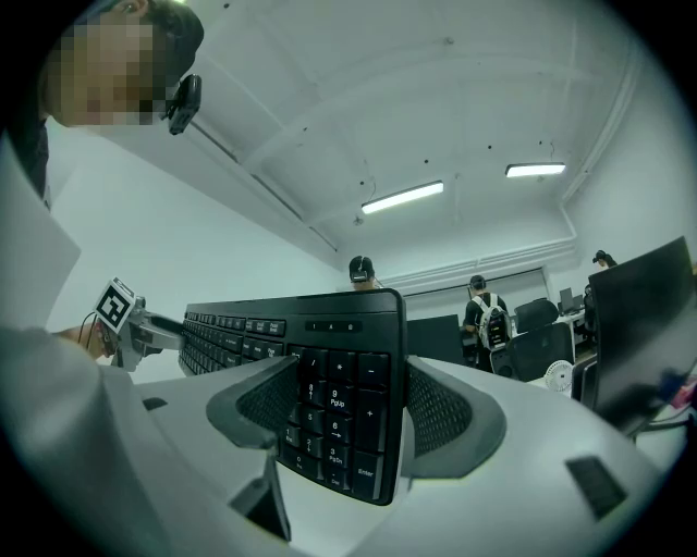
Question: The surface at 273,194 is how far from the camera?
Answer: 2.39 metres

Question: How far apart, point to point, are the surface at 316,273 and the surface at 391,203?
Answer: 1.70 metres

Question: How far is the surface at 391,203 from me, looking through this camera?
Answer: 2.22 metres

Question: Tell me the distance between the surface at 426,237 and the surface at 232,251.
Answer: 3.31 metres

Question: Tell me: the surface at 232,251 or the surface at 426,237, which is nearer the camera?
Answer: the surface at 232,251

